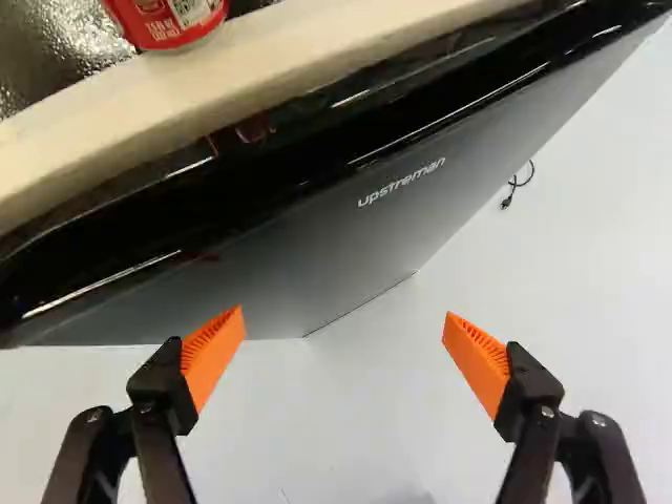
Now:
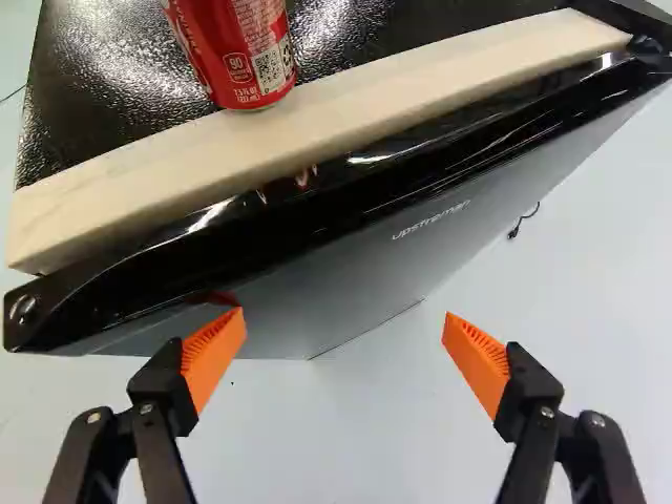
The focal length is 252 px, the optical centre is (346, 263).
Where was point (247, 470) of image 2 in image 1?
[246, 447]
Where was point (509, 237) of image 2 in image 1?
[502, 207]
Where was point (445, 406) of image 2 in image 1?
[437, 378]
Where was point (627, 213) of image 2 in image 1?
[621, 179]
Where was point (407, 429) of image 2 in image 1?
[401, 401]
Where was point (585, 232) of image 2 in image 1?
[578, 200]
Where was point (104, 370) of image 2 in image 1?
[96, 358]
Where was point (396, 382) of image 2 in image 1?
[389, 357]
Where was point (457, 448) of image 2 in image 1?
[449, 416]
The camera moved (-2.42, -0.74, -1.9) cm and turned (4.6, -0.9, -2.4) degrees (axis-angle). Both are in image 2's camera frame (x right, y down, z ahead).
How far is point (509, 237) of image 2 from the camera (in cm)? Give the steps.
In image 1: (502, 207)
Lens distortion: small
Corrected for the turn = (502, 207) rotated by (-4.6, 0.9, 2.4) degrees = (507, 234)
Parallax in y = 234 − 237 = -3 px, too small to triangulate
Depth ≈ 102.5 cm
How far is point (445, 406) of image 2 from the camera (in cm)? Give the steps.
In image 1: (437, 378)
Lens distortion: small
Corrected for the turn = (437, 378) rotated by (-4.6, 0.9, 2.4) degrees = (440, 408)
Parallax in x = 440 − 445 = -5 px, too small to triangulate
Depth ≈ 79.7 cm
